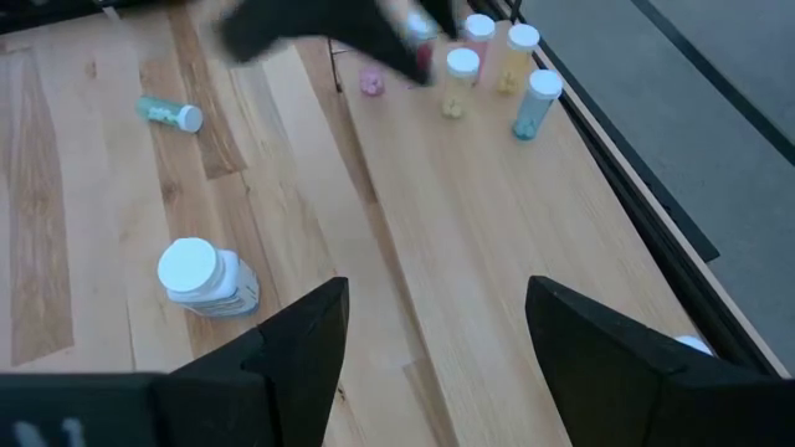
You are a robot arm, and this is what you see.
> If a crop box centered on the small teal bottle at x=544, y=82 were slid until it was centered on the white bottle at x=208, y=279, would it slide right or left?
left
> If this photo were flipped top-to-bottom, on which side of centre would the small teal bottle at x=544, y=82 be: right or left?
right
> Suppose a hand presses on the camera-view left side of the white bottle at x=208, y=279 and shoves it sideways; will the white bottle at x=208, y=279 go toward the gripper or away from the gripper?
toward the gripper
